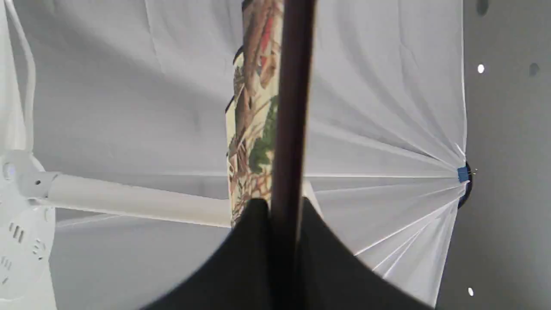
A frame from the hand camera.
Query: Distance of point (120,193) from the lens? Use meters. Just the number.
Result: 0.40
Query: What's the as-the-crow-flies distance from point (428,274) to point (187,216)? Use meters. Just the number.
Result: 1.30
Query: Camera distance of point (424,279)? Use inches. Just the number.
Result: 56
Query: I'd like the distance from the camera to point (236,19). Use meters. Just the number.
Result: 1.23
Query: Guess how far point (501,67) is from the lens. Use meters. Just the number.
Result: 2.20
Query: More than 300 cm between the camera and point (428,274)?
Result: No
